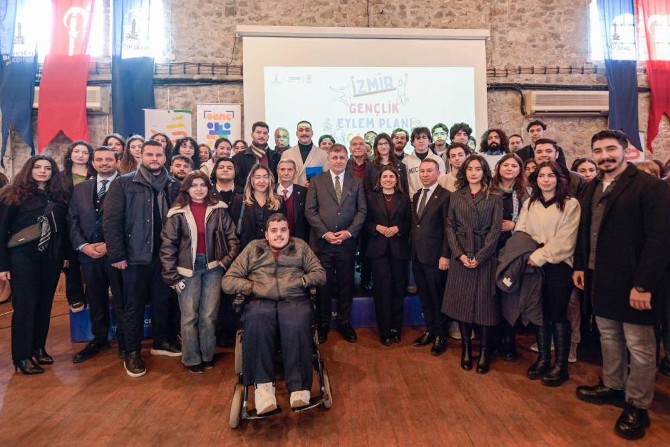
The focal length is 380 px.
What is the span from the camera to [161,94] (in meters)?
6.28

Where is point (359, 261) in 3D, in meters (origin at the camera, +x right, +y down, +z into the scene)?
(0.28, 0.42, 4.30)

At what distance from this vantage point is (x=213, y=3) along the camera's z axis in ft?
20.6

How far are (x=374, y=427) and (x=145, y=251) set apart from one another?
6.50 ft

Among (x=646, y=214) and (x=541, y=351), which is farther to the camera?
(x=541, y=351)

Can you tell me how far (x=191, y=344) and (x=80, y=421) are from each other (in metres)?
0.76

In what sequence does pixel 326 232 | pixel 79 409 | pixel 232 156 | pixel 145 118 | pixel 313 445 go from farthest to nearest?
pixel 145 118 → pixel 232 156 → pixel 326 232 → pixel 79 409 → pixel 313 445

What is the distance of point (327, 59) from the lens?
614 cm

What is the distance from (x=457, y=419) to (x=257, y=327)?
1276mm

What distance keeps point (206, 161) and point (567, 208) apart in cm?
383

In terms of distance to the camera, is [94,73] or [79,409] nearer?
[79,409]

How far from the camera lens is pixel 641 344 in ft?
6.86

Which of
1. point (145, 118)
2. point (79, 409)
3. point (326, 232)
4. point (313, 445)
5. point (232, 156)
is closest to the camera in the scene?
point (313, 445)

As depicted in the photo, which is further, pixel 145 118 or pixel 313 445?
pixel 145 118

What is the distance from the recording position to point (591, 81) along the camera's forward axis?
6.70 metres

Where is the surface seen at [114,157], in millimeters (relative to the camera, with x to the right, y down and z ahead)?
(-1790, -539, 3105)

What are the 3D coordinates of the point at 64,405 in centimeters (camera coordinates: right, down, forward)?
(-170, 115, 240)

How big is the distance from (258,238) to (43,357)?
1.91 m

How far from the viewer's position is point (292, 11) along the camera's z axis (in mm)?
6270

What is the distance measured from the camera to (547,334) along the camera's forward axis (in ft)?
8.75

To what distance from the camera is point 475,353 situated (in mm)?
3111

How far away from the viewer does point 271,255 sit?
2.58 m

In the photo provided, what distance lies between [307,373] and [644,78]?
7.96m
